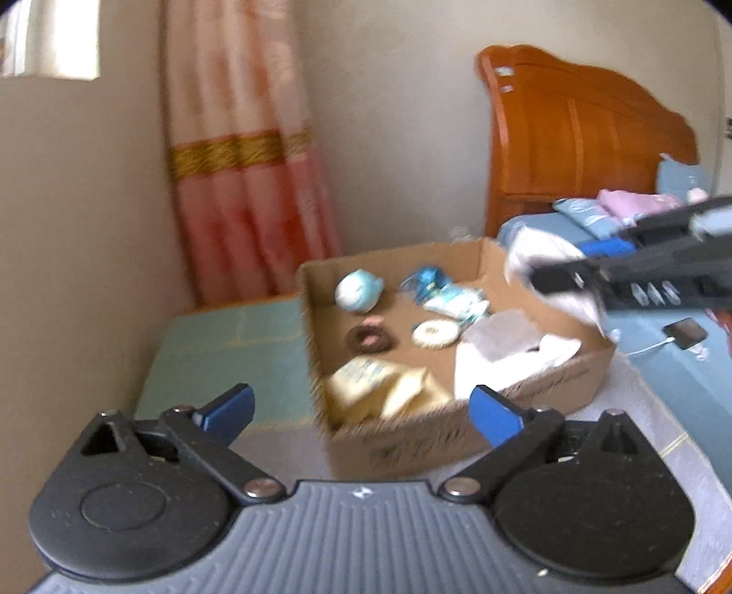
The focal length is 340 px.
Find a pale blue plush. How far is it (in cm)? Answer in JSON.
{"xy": [359, 289], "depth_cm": 38.2}
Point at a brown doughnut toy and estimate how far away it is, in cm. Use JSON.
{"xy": [369, 338], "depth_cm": 35.9}
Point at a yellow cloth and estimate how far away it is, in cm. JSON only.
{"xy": [375, 392], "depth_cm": 26.2}
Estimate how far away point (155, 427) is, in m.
0.080
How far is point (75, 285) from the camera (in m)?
0.246
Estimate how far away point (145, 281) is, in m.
0.425
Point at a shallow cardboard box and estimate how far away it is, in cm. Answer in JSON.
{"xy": [540, 384], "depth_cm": 22.0}
